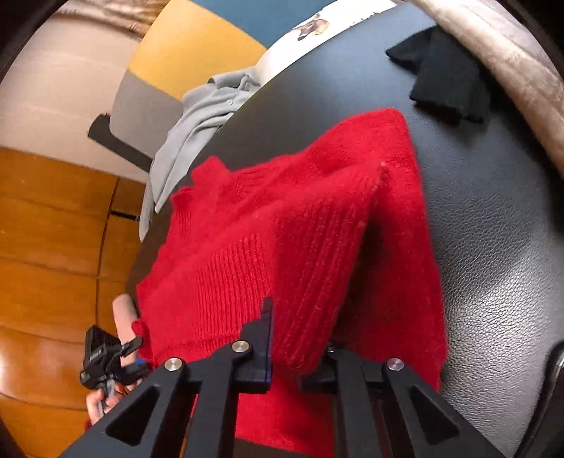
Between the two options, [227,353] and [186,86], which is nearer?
[227,353]

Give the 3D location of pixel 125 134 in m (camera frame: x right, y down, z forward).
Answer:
(-0.759, -0.546, 0.741)

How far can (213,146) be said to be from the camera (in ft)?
1.152

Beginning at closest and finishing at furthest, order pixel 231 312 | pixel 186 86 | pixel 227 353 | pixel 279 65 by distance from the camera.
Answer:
1. pixel 227 353
2. pixel 231 312
3. pixel 279 65
4. pixel 186 86

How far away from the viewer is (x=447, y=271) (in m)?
0.100

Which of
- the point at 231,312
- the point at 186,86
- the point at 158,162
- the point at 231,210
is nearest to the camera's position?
the point at 231,312

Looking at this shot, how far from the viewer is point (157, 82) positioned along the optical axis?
0.554 m

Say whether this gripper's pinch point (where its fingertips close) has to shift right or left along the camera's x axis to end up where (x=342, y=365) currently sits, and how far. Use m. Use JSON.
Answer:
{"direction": "right", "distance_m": 0.021}

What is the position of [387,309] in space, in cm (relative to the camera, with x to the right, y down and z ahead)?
(5.9, 3.5, 10.6)

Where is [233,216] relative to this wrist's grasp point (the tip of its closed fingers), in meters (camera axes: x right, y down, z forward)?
(-0.053, -0.069, 0.102)

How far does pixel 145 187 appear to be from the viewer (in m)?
1.325

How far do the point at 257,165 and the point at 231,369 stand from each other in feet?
0.738

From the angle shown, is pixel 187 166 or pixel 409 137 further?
pixel 187 166

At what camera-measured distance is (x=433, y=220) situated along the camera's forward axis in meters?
0.110

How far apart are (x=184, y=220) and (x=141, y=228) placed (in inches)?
25.40

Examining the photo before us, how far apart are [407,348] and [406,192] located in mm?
88

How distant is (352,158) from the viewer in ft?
0.449

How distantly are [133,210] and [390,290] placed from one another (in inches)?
60.62

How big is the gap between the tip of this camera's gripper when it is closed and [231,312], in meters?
0.072

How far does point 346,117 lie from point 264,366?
0.652 feet

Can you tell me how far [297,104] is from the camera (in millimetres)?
215

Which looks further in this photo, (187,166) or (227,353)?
(187,166)

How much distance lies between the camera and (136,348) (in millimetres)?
277

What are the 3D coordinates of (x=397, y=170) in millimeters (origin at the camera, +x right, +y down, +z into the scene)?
(71, -46, 113)

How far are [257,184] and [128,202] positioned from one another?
141.9 centimetres

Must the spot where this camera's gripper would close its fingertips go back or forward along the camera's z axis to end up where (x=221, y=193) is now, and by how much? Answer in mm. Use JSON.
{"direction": "forward", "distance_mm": 128}

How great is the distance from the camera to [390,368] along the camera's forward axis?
6.1 cm
